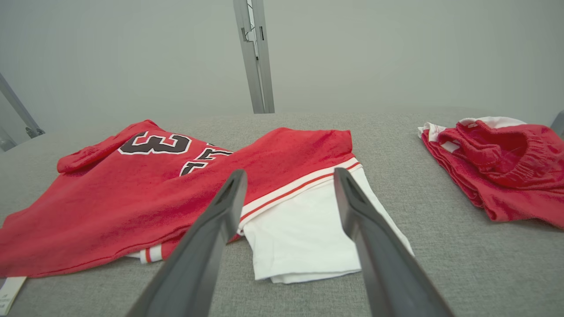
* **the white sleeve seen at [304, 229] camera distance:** 19.2 cm
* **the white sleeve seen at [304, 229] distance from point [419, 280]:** 14.1 cm
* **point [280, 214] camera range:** 20.4 cm
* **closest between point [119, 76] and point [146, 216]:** point [146, 216]
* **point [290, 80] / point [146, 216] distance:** 58.7 cm
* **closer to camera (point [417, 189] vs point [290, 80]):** point [417, 189]
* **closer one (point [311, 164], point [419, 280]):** point [419, 280]
